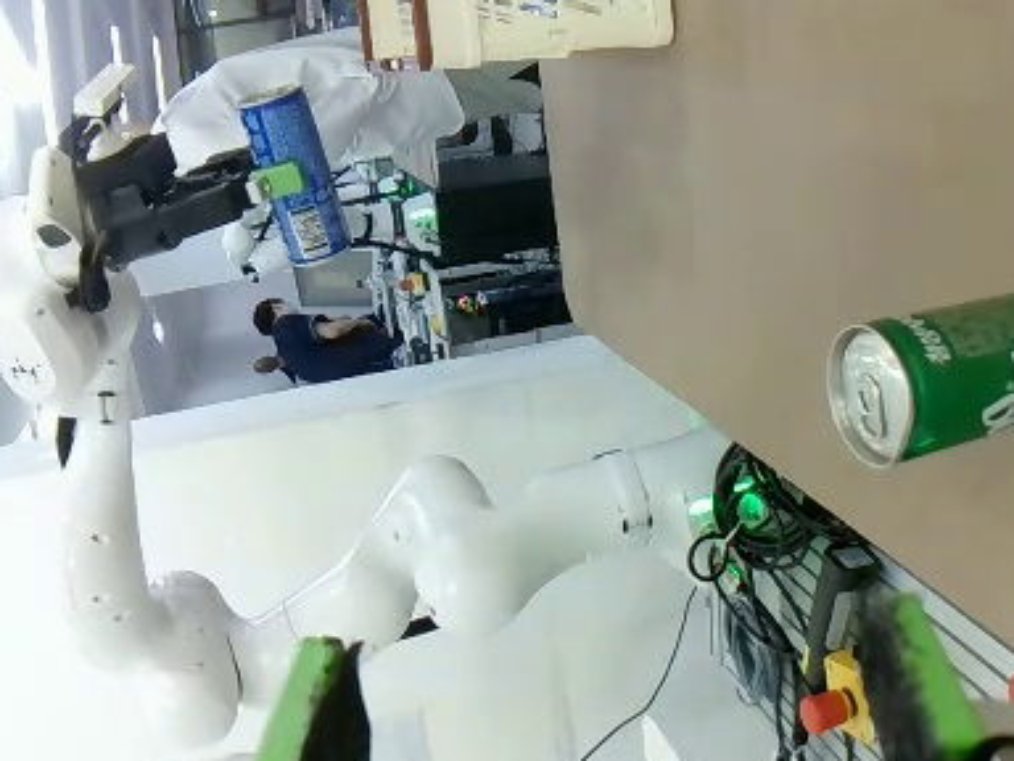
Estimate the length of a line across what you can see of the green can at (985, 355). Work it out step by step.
Actual size ≈ 4.8 cm
Endpoints: (973, 303), (1002, 429)
Size in pixels = √((1002 − 973)² + (429 − 303)²) = 129 px
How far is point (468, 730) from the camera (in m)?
2.23
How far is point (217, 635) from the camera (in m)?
0.89
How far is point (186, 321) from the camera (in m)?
5.66
